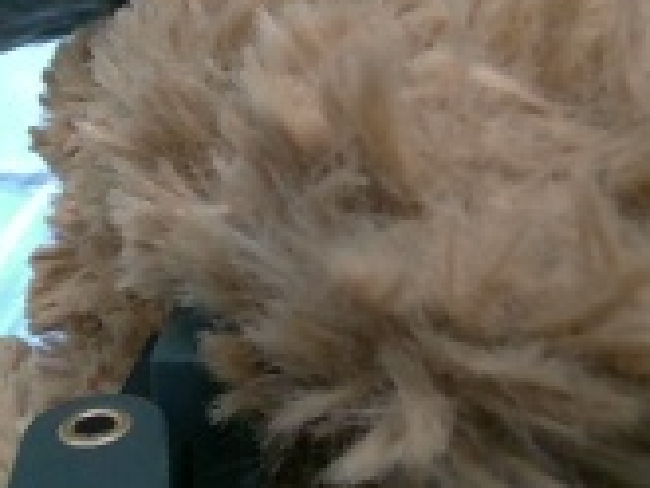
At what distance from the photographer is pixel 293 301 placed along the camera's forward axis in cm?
7.6

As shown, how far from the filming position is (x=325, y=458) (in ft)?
0.245

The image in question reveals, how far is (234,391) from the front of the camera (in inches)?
3.09

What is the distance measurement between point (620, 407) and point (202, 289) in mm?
40

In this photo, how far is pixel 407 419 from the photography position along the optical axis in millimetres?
69

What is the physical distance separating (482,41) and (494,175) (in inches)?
0.59

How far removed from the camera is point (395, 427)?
7.0 cm

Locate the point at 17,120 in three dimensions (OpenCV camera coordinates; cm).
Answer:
(-16.1, -6.5, 45.4)

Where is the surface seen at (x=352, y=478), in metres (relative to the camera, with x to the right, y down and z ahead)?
(0.002, 0.020, 0.071)

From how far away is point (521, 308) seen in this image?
6.7 cm

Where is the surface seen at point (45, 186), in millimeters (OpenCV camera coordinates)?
(-133, -27, 414)

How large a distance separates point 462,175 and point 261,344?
0.92 inches

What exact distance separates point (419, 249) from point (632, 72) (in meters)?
0.025

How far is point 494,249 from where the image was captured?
6.9cm

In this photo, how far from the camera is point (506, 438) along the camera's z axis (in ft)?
0.223

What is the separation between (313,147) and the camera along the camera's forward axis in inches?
3.05
